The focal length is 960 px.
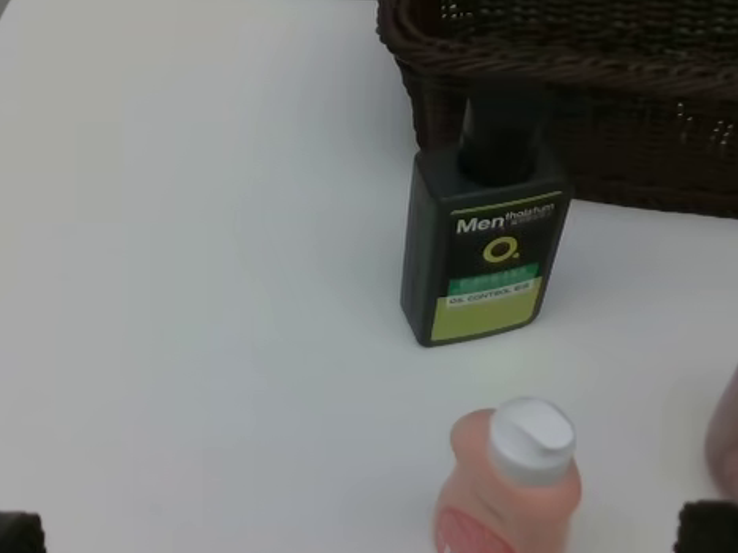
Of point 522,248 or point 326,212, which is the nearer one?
point 522,248

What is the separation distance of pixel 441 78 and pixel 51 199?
0.256 metres

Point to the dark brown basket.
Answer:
[640, 62]

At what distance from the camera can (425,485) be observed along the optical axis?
0.473m

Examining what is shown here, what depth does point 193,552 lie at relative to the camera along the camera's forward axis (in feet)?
1.463

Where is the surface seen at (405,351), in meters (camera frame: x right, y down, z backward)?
(0.020, 0.041, -0.528)

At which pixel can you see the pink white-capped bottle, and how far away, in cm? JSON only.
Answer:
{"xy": [509, 528], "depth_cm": 38.4}

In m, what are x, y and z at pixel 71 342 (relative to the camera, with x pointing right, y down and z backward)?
(-0.164, 0.036, -0.524)

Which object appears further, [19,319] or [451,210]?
[19,319]

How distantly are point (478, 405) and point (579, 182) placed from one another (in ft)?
0.554

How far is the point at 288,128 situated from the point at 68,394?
242 mm

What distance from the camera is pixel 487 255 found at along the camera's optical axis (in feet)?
1.586

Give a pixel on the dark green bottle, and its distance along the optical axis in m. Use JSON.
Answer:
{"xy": [482, 259], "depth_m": 0.485}

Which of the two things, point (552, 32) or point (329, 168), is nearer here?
point (329, 168)

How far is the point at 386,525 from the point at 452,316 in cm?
11.8

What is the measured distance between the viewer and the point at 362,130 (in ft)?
2.128

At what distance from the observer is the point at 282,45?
709 mm

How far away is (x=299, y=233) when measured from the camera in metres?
0.585

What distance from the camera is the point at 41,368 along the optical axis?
512mm

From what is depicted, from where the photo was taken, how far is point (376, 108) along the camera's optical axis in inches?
26.20
